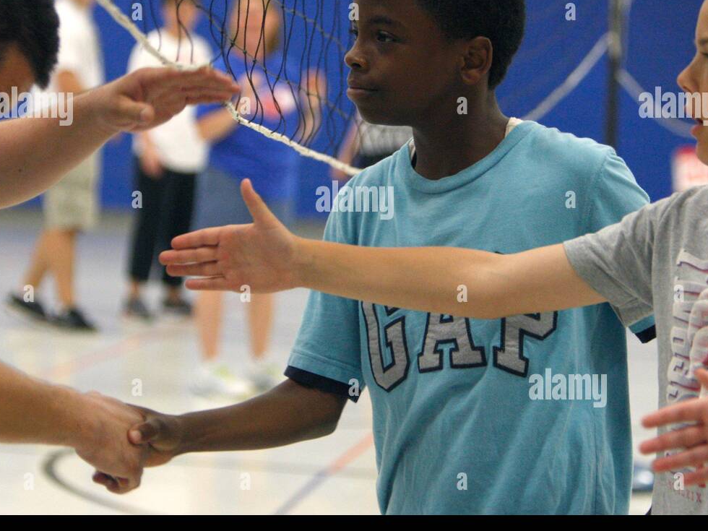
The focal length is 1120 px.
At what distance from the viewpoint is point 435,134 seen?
185 centimetres

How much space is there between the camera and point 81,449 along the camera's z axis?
6.12ft

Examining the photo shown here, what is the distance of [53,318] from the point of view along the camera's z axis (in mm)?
7123

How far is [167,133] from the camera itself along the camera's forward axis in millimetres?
7249

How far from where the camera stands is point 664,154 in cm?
1122

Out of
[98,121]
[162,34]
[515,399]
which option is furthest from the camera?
[162,34]

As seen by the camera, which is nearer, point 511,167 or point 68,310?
point 511,167

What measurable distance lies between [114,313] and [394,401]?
6224 millimetres

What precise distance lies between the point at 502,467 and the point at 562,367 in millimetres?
183

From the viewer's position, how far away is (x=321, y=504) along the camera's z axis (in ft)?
13.9

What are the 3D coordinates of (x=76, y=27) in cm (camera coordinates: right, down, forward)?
(-166, -142, 666)

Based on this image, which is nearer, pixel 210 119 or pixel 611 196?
pixel 611 196

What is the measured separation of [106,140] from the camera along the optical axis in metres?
2.25

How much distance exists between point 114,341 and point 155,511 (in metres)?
2.92

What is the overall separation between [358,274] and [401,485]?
0.39m

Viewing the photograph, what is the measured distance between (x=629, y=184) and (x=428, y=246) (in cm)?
34

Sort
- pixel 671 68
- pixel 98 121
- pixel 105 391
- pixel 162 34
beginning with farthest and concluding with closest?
pixel 671 68, pixel 162 34, pixel 105 391, pixel 98 121

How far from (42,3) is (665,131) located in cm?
1012

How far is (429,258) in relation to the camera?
168cm

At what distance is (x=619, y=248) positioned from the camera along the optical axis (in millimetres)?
1644

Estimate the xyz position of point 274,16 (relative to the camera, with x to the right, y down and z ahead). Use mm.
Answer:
(-489, -1525, 6808)

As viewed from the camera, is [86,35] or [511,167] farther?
[86,35]

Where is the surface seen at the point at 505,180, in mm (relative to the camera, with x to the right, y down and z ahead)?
(244, -136, 1802)
